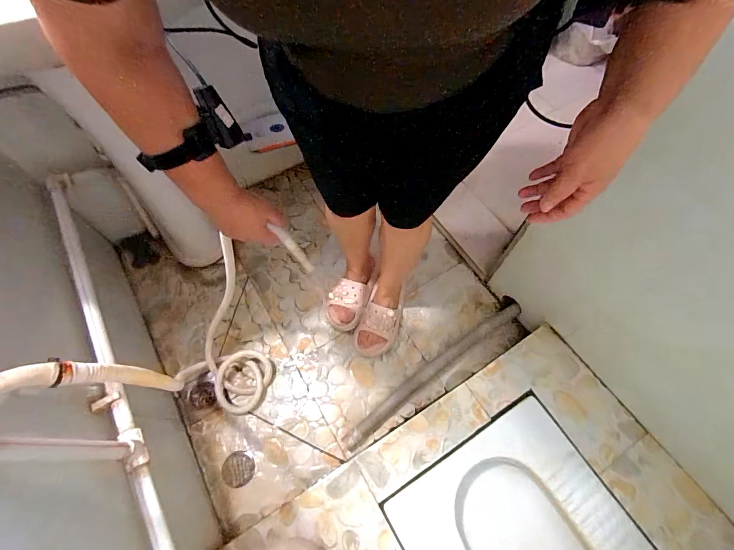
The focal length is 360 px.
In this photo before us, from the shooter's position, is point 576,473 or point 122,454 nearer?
point 122,454

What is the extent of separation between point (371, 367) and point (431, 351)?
0.536ft

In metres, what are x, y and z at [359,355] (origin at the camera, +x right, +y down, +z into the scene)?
(-0.020, 0.215, 0.953)

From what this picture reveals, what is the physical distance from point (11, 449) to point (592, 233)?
83.9 cm

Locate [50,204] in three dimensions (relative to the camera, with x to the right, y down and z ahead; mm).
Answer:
(-645, -144, 726)

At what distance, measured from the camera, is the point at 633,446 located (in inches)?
29.32

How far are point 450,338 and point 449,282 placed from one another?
17.3 centimetres

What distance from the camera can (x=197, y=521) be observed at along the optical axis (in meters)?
0.768

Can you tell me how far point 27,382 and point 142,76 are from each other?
0.280 meters

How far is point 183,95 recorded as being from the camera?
0.356 meters

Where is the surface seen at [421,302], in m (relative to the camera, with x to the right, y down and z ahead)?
(0.159, 0.078, 1.026)

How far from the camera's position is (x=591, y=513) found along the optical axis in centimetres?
69.8

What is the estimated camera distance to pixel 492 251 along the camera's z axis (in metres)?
1.038

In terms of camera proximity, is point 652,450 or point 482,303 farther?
point 482,303

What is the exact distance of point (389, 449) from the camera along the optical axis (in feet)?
2.459

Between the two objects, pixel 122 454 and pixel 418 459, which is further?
pixel 418 459

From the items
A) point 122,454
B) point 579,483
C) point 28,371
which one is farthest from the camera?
point 579,483

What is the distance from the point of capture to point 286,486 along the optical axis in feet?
2.634

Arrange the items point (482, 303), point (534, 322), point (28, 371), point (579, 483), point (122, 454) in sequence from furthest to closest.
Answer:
point (482, 303), point (534, 322), point (579, 483), point (122, 454), point (28, 371)

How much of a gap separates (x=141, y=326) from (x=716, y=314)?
1.245m

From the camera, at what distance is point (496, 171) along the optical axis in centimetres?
108.9

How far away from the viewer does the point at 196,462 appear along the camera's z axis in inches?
32.87

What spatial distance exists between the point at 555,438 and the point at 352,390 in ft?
1.539
